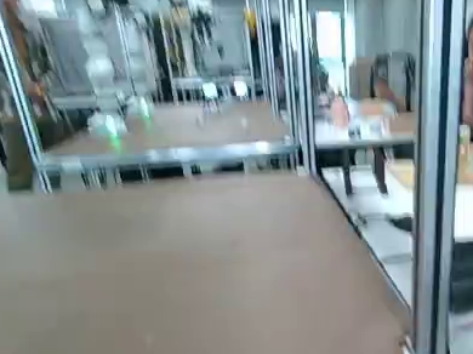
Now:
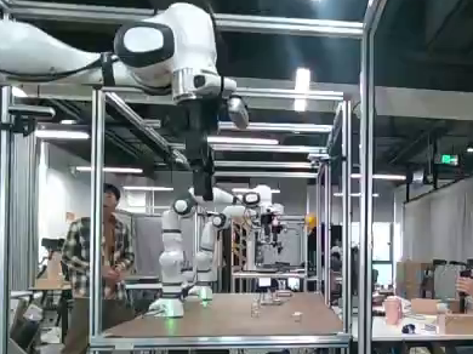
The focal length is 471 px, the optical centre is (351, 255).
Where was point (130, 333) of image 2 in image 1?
[75, 153]
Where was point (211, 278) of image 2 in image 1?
[149, 86]
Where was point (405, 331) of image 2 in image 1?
[351, 134]
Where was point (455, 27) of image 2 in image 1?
out of view
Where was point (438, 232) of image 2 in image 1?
[390, 23]
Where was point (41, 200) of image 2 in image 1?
out of view
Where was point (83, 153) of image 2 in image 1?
out of view
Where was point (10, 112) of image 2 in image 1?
out of view
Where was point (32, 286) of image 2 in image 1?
out of view
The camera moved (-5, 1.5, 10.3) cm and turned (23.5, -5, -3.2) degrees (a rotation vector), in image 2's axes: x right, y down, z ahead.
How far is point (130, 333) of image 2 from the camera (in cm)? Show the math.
Same point in image 1: (75, 153)
Lens distortion: small
With the camera's turn undone = (75, 153) rotated by (-23.5, 5, 3.2) degrees = (131, 336)
Disparity in y = 336 − 333 = 3 px, too small to triangulate
Depth by eye ≈ 234.8 cm
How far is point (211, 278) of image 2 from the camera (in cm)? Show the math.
Same point in image 1: (149, 86)
Lens distortion: small
With the camera's turn undone = (149, 86) rotated by (-23.5, 5, 3.2) degrees = (210, 279)
Disparity in x = 210 − 211 = -1 px, too small to triangulate
Depth by eye ≈ 399.2 cm
